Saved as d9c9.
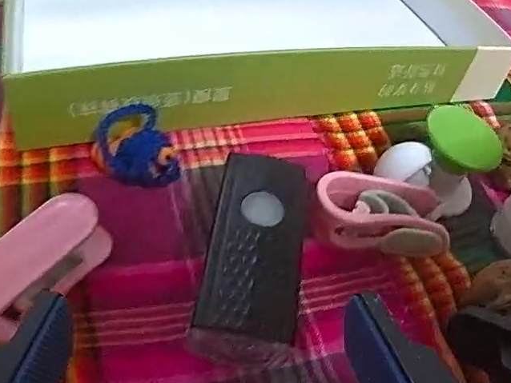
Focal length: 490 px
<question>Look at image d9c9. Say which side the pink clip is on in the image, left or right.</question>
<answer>Left</answer>
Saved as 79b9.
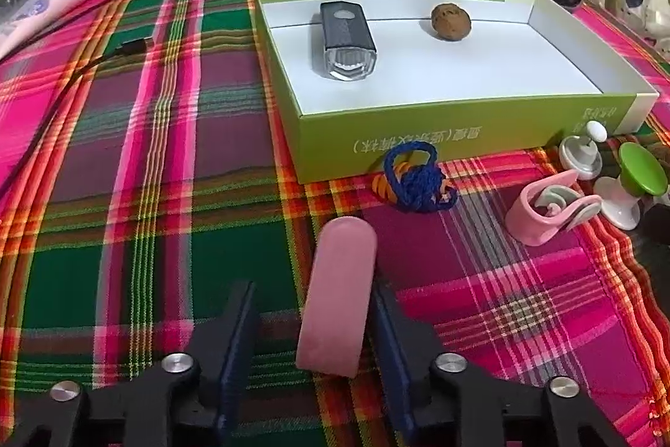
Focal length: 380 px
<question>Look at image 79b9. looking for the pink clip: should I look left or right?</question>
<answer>Right</answer>
